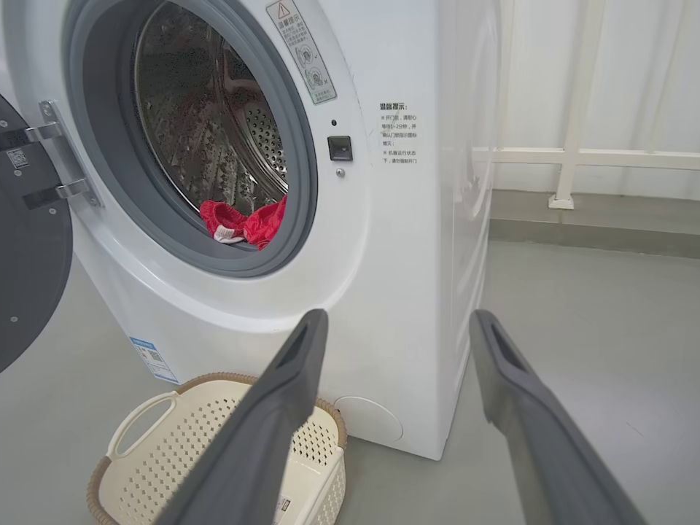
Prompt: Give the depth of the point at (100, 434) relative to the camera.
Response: 0.703 m

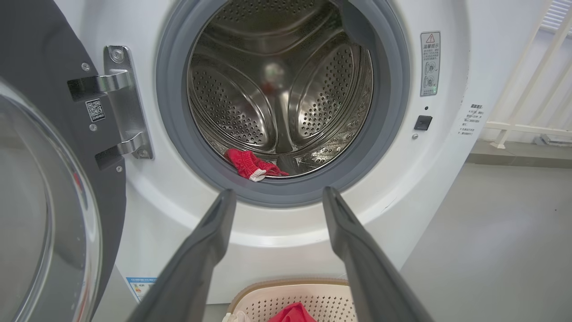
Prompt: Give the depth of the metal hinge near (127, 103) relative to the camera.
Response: 0.259 m

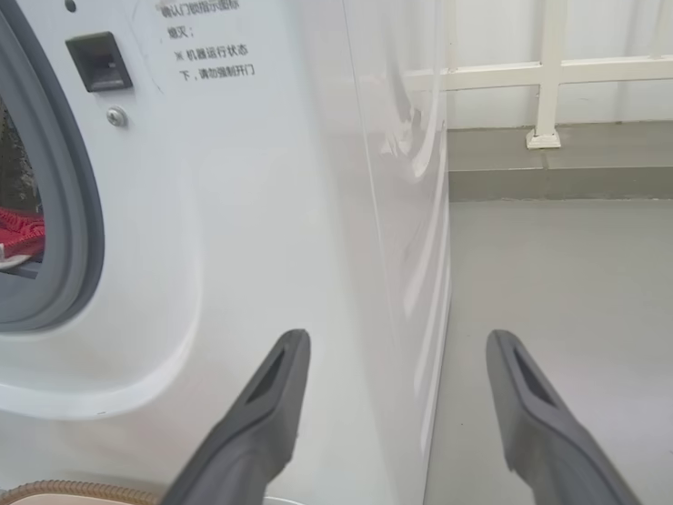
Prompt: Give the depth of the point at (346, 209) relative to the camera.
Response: 0.206 m

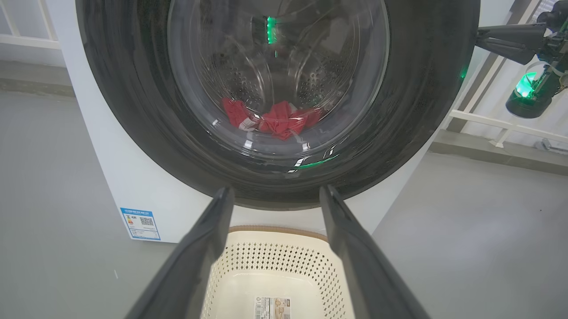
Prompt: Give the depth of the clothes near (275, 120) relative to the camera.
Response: 0.427 m

